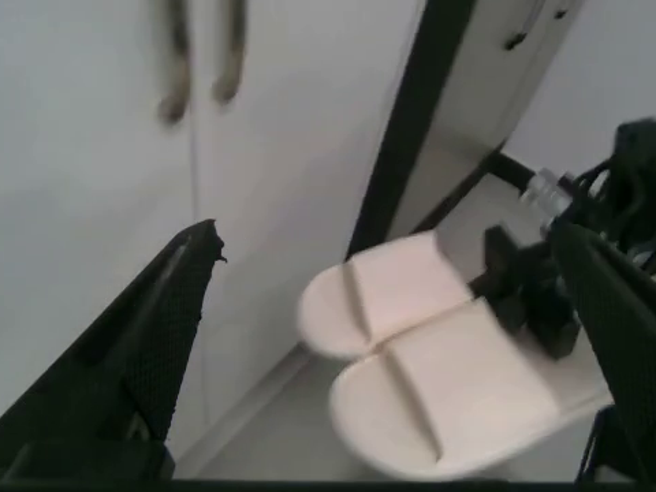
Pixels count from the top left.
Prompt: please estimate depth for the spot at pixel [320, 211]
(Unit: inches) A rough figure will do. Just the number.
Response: 20

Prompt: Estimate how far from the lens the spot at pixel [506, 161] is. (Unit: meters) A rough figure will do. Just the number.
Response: 1.25

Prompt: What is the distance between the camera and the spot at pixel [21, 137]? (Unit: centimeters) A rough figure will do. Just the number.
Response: 22

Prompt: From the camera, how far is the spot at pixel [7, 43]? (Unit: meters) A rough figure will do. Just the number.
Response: 0.20

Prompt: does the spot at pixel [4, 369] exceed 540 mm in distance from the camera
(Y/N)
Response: N.

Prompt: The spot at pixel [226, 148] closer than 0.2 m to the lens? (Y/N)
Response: N.

